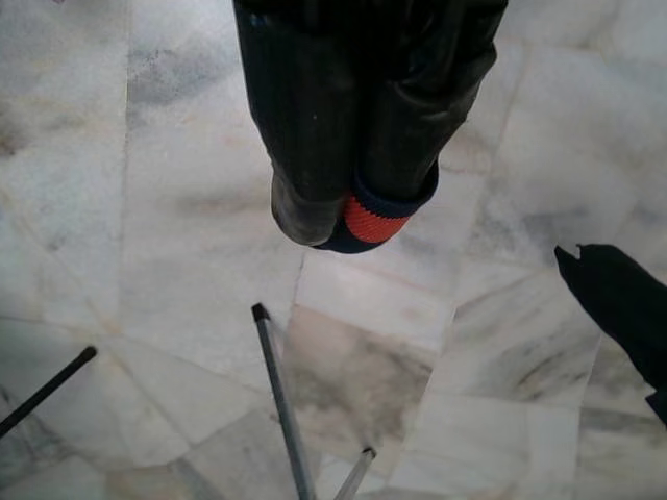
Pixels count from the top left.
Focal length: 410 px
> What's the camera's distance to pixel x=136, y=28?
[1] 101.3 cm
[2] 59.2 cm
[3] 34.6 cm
2
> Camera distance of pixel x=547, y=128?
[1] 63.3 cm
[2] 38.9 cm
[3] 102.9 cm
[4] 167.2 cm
1
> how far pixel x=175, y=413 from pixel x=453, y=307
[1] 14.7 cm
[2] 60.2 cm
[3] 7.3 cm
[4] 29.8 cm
2
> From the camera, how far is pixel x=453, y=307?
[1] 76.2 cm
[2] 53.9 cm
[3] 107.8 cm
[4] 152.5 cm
1
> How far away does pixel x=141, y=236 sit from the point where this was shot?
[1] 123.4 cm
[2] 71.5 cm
2
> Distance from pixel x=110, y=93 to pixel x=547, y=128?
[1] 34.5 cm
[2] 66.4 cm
2
